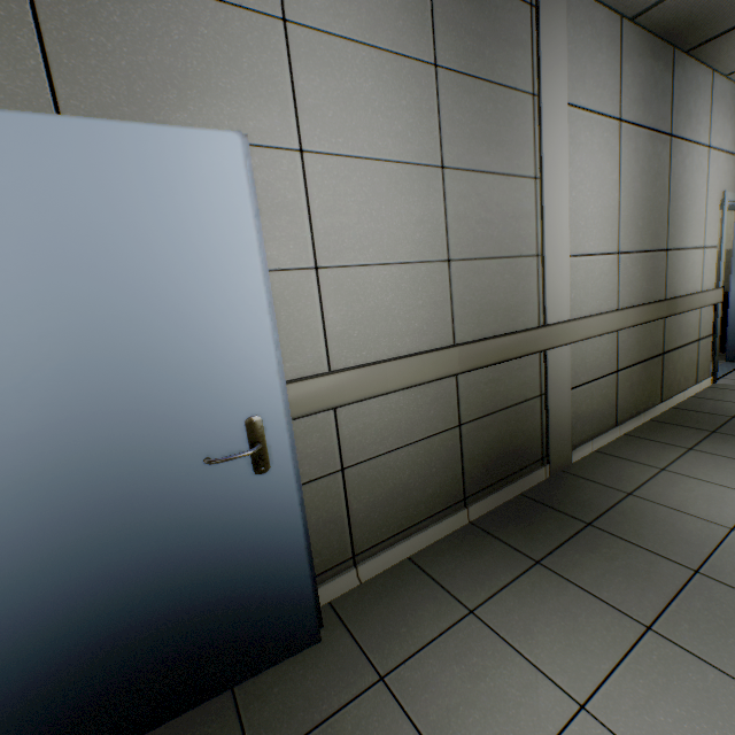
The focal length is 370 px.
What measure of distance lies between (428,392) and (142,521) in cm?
144

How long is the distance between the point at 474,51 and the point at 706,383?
15.0 ft

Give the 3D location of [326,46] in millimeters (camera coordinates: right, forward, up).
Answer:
(-176, 1584, 1384)

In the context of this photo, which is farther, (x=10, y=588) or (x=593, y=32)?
(x=593, y=32)

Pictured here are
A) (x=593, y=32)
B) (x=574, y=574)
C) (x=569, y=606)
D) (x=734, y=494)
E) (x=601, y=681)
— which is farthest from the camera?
(x=593, y=32)

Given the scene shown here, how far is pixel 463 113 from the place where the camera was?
2020 millimetres

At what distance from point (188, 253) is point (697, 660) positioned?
2.35 metres

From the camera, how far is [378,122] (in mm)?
1751

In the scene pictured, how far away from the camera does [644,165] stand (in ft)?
10.3

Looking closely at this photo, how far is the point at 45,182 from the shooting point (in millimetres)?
1024

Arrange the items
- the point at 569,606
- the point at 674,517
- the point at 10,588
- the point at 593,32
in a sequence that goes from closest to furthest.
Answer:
the point at 10,588, the point at 569,606, the point at 674,517, the point at 593,32

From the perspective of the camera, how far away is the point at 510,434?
251 centimetres

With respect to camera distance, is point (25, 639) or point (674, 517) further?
point (674, 517)

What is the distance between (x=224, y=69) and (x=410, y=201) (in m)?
0.95

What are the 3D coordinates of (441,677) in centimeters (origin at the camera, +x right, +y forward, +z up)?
(29, 142, -120)

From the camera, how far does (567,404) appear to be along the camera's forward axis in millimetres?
2807

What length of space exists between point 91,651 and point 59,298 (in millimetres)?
1141

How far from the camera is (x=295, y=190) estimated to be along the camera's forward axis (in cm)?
157

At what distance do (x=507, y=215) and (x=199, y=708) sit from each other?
2.85 meters

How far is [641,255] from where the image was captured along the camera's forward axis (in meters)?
3.25

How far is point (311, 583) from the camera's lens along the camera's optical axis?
154 cm

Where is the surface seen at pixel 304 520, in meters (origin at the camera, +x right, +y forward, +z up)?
(-0.27, 1.56, -0.65)

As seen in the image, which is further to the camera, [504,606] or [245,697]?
[504,606]
